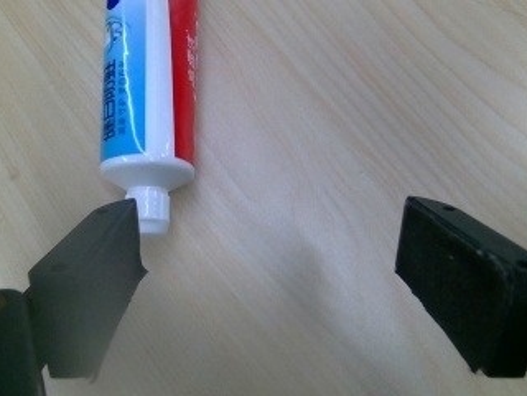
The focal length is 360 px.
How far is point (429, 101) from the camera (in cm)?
17.6
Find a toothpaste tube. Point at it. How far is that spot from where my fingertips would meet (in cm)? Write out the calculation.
Where the fingertips would meet: at (264, 218), depth ≈ 11.2 cm
Toothpaste tube: at (149, 103), depth ≈ 13.6 cm
Ahead = object depth − fingertip depth = 13.6 − 11.2 = 2.4 cm
Right of the fingertips ≈ -4.2 cm
Down from the fingertips ≈ -4.2 cm
Total distance = √(ahead² + right² + down²) = √(2.4² + (-4.2)² + (-4.2)²) = 6.4 cm
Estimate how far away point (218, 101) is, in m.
0.176
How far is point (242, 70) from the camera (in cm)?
18.0
